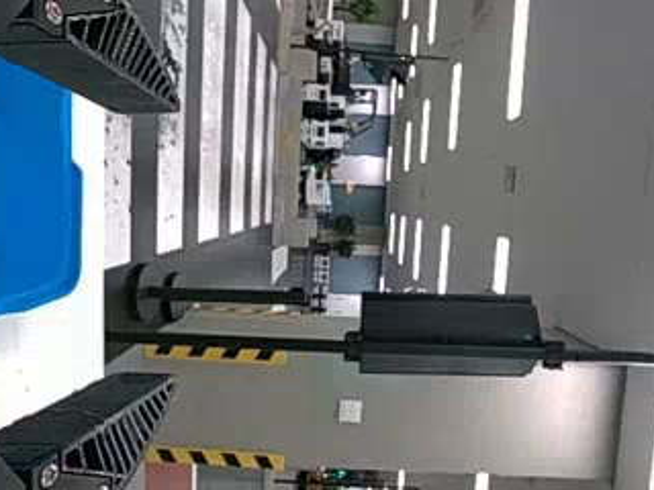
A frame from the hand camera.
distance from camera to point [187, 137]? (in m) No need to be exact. 2.98 metres
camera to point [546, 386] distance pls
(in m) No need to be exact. 2.44 metres
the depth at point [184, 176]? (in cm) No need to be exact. 300 centimetres
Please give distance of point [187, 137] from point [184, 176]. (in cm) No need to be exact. 26 centimetres
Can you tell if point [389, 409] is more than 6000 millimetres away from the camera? nope
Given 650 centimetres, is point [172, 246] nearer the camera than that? yep
